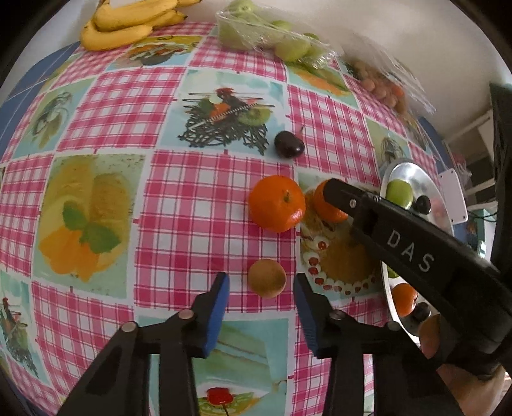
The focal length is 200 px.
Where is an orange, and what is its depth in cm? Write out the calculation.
Pixel: (276, 203)
Edges: (253, 187), (300, 220)
Size in the image = √((300 - 253)² + (220 - 187)²) = 57 px
Physical size ≈ 3.9 cm
Distance from the camera = focal length × physical size / size in the image = 200 × 3.9 / 57 = 13.7 cm
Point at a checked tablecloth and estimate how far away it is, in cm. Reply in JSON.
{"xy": [179, 208], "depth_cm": 13.8}
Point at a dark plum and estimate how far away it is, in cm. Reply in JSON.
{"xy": [289, 144], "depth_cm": 15.7}
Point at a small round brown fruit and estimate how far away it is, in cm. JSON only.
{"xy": [267, 278], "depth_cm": 12.5}
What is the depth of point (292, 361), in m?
0.135
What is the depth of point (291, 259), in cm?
15.5
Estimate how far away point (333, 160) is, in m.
0.193
